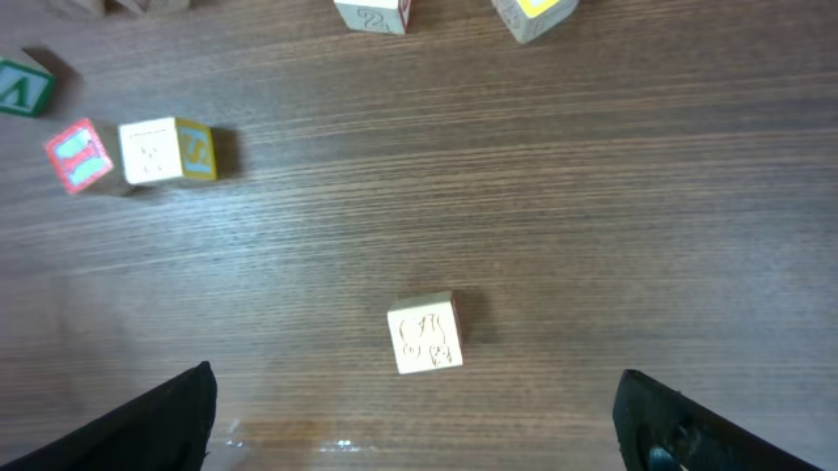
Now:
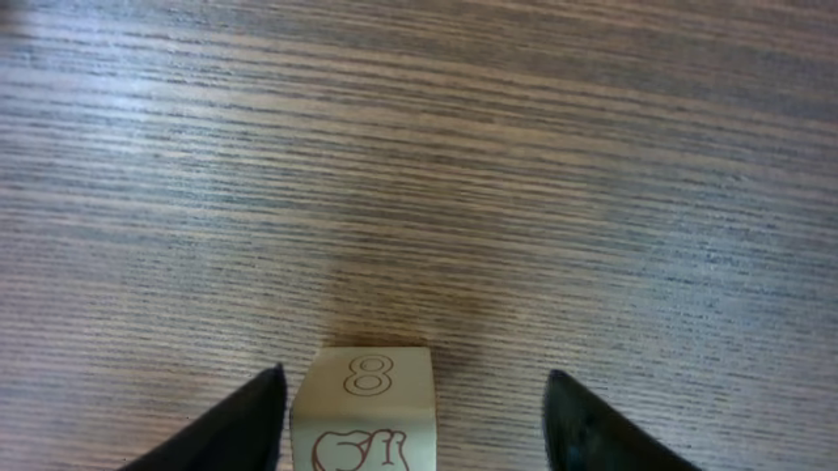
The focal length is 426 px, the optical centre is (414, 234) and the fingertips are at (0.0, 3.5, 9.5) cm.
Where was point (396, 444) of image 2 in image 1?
[435, 320]
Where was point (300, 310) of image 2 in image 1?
[384, 282]
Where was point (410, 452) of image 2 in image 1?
[442, 323]
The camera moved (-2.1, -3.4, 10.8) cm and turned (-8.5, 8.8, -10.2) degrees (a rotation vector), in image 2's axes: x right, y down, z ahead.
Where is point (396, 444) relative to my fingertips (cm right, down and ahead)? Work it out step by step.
In image 1: (435, 320)
Lens distortion: small
Corrected for the turn = (435, 320) rotated by (8.5, -8.8, 10.2) degrees = (360, 253)
Shift in y = 253 − 444 = -191 px
Pixels from centre = 253 − 234 = 19 px
Depth = (focal length × move down − pixels from centre × move ahead) ÷ shift = (426 × (-3.4) − 19 × 10.8) ÷ (-191) = (-1448.4 − 205.2) ÷ (-191) = -1653.6 ÷ (-191) = 8.7 cm
Right of the camera = (x − centre x) × depth ÷ focal length = (396 − 414) × 8.7 ÷ 426 = -0.4 cm
Down from the camera = (y − centre y) × depth ÷ focal length = (444 − 234) × 8.7 ÷ 426 = 4.3 cm
From the fingertips = (right, down, depth) − fingertips = (-0.4, 4.3, 8.7) − (0.0, 3.5, 9.5) = (-0.4, 0.8, -0.8) cm
Between the fingers? yes
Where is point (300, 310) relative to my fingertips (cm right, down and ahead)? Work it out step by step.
In image 1: (384, 282)
Lens distortion: small
Corrected for the turn = (384, 282) rotated by (8.5, -8.8, 10.2) degrees = (315, 207)
Shift in y = 207 − 310 = -103 px
Pixels from centre = 207 − 234 = -27 px
Depth = (focal length × move down − pixels from centre × move ahead) ÷ shift = (426 × (-3.4) − (-27) × 10.8) ÷ (-103) = (-1448.4 − (-291.6)) ÷ (-103) = -1156.8 ÷ (-103) = 11.2 cm
Right of the camera = (x − centre x) × depth ÷ focal length = (300 − 414) × 11.2 ÷ 426 = -3.0 cm
Down from the camera = (y − centre y) × depth ÷ focal length = (310 − 234) × 11.2 ÷ 426 = 2.0 cm
From the fingertips = (right, down, depth) − fingertips = (-3.0, 2.0, 11.2) − (0.0, 3.5, 9.5) = (-3.0, -1.5, 1.7) cm
Between the fingers? no
